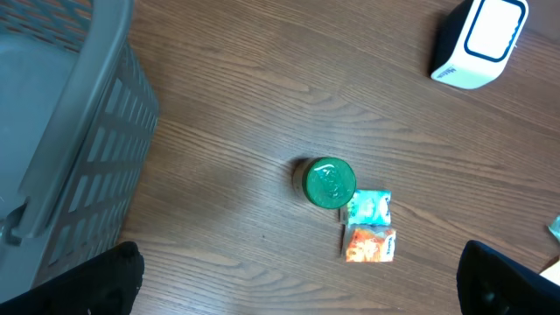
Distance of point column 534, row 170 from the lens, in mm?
501
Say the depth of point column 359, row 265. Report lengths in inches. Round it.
17
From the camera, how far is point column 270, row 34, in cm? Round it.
43
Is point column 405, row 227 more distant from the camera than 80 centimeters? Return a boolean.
False
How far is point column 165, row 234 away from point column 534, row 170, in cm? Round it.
63
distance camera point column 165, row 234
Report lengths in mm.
401
